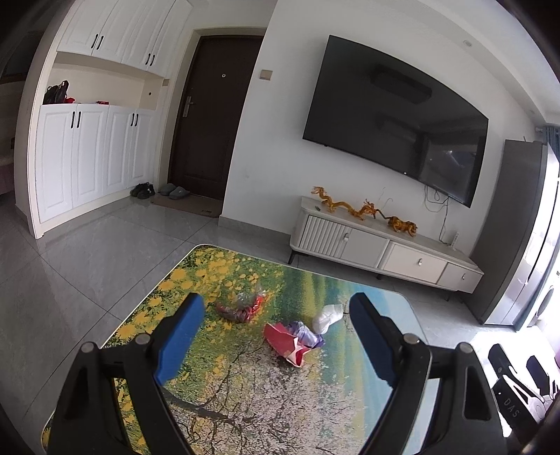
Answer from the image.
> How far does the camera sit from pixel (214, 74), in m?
1.79 m
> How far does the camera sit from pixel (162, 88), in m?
1.69 m
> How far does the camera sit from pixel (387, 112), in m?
1.18 m
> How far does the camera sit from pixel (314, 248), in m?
1.38 m
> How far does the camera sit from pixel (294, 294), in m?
0.44 m
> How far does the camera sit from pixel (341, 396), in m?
0.24 m
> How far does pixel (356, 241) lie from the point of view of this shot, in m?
1.33 m
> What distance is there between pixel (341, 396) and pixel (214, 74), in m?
2.66 m
